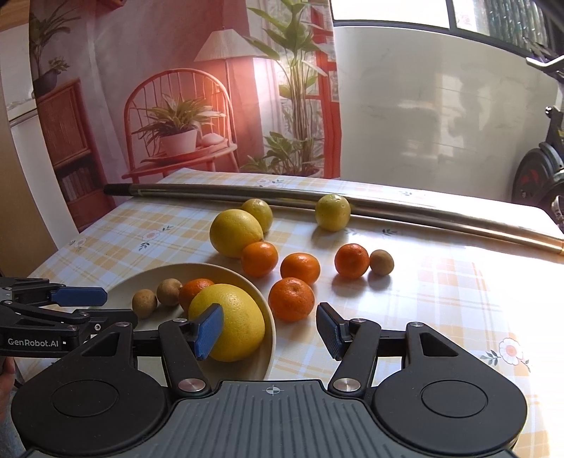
- how far away is the spot at (387, 237) from the camera in this shot
Options: 9 inches | 12 inches | 26 inches | 18 inches
- 12 inches
- What's the range from the camera to the spot at (231, 189)?
Options: 28 inches | 17 inches | 10 inches | 6 inches
- 17 inches
- Estimate the distance between the camera and the spot at (261, 118).
Options: 38 inches | 57 inches
- 38 inches
- How far back from the lens is the spot at (495, 270)?
Options: 9 inches | 4 inches
- 9 inches
- Which one's further back, the spot at (189, 205) or the spot at (321, 439)?
Options: the spot at (189, 205) | the spot at (321, 439)
- the spot at (189, 205)
- Tell me if the spot at (131, 115) is beyond 68 inches from the camera.
Options: Yes | No
- No
- I'd like to know the distance between the spot at (131, 115) and the spot at (189, 205).
Options: 24 inches | 6 inches | 13 inches
- 24 inches
